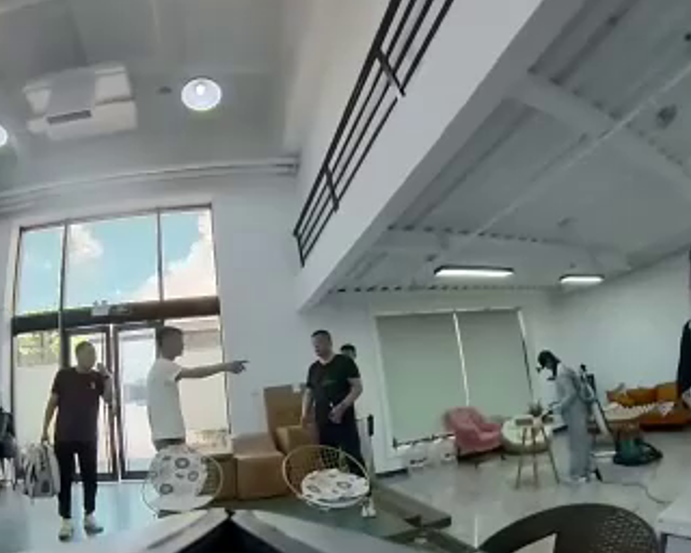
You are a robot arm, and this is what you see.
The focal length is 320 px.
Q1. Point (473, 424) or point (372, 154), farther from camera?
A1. My answer is point (473, 424).

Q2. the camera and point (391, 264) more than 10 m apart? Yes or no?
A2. no

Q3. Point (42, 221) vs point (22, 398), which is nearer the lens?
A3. Looks like point (22, 398).

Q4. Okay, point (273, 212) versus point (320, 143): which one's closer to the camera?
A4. The nearer one is point (320, 143).

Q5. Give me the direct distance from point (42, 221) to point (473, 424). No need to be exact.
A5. Estimated: 7.1 m.

